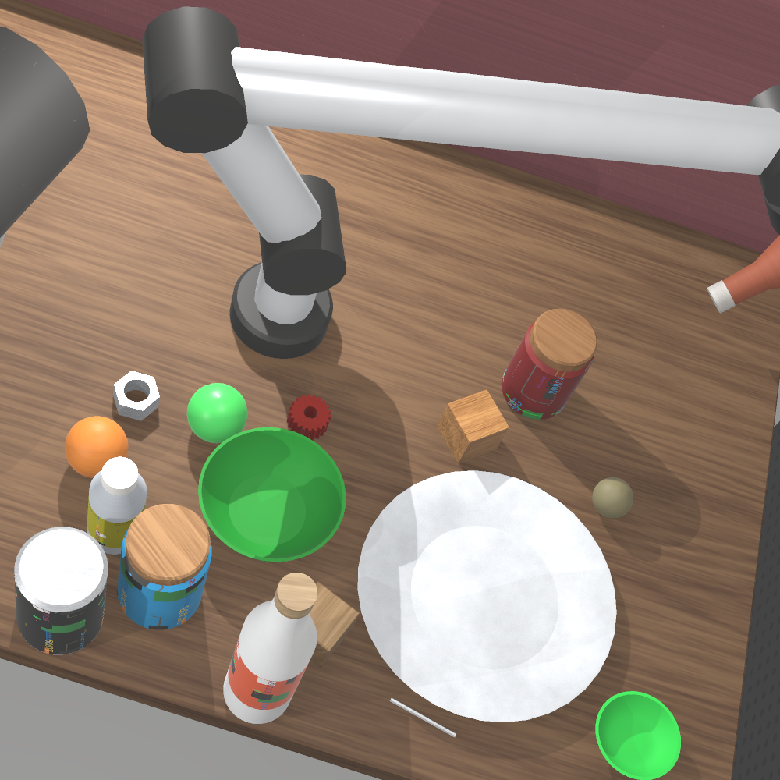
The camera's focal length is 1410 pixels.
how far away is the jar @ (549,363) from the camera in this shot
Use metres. About 1.35 m
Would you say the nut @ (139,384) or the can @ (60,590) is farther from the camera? The nut
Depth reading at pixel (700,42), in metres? About 1.39 m
